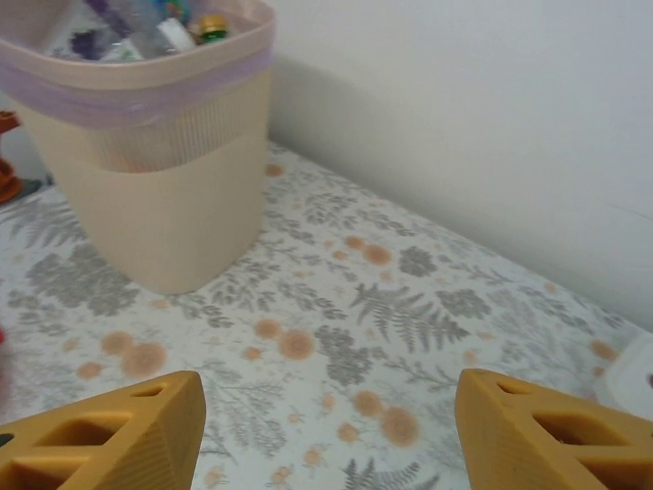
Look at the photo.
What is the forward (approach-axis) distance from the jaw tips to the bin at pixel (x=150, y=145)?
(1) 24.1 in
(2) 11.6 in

(2)

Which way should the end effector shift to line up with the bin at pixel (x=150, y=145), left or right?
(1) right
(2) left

(2)

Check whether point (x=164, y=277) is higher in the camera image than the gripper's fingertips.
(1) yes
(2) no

(1)

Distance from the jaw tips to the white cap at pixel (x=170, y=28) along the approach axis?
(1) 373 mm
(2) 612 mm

(1)

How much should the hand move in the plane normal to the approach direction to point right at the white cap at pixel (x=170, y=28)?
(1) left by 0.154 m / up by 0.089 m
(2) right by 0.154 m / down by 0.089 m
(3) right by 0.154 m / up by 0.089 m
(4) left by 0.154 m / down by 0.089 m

(1)

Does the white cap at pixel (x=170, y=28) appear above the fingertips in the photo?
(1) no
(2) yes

(2)

